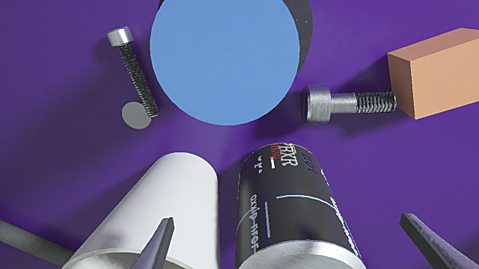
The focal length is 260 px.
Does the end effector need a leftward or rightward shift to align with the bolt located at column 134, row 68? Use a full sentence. Relative to my fingers, the bolt located at column 134, row 68 is on my left.
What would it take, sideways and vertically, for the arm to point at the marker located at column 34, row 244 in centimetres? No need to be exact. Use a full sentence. Centering the claw on the marker located at column 34, row 244 means moving it 23 centimeters to the left and 14 centimeters down.
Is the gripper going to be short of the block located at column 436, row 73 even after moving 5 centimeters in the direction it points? yes
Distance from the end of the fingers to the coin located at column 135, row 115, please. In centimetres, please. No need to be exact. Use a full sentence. The coin located at column 135, row 115 sits 16 centimeters from the gripper's fingertips.
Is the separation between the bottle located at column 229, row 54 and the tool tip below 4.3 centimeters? no
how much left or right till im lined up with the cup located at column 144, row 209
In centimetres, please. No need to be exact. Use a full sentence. To be in line with the cup located at column 144, row 209, the fingertips should slide 7 centimeters to the left.
